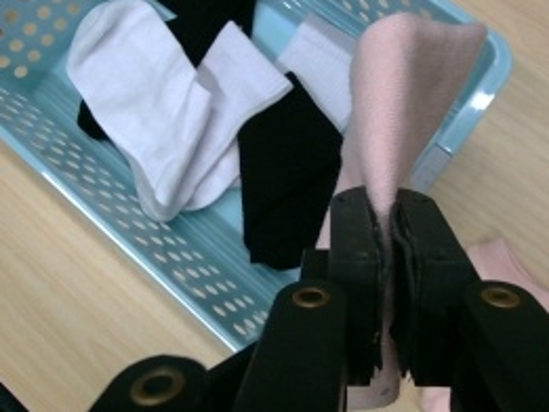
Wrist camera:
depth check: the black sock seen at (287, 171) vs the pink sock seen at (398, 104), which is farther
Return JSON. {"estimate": "black sock"}
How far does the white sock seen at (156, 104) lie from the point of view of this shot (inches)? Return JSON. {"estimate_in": 12.9}
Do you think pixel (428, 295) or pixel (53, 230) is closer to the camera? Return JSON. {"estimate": "pixel (428, 295)"}
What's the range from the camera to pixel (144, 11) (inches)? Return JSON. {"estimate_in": 14.0}
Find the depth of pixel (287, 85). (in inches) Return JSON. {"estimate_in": 12.1}
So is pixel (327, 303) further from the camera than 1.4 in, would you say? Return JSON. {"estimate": true}
